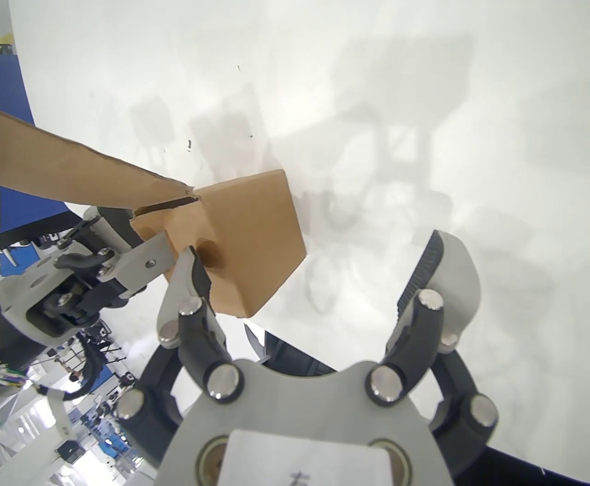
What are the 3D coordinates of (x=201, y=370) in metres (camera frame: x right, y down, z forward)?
(-0.030, 0.040, 0.061)

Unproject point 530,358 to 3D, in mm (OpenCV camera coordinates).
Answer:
(157, 91, 144)

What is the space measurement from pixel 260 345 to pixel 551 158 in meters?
0.985

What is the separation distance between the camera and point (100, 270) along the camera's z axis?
117 millimetres

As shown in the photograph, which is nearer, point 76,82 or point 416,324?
point 416,324

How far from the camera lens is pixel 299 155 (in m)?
0.161

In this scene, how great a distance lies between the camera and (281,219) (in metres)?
0.164

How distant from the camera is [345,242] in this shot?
173 millimetres

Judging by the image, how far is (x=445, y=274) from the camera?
79mm

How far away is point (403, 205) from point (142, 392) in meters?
0.155

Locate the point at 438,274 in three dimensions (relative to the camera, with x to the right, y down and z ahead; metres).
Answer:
(0.048, 0.016, 0.080)

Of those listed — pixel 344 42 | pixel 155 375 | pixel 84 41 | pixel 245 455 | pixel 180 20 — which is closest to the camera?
pixel 245 455

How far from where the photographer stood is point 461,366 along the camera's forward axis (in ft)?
0.243

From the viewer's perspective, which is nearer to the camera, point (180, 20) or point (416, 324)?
point (416, 324)

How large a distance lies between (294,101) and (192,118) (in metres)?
0.105

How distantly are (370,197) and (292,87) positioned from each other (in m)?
0.090

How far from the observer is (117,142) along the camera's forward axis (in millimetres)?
260

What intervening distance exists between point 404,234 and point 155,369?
0.150m

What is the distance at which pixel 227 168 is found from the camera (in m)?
0.196

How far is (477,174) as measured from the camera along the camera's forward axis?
4.71 inches

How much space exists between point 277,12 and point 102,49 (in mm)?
227

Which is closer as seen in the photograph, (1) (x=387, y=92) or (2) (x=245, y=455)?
(2) (x=245, y=455)

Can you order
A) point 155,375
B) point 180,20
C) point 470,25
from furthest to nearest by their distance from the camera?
point 180,20 > point 470,25 > point 155,375
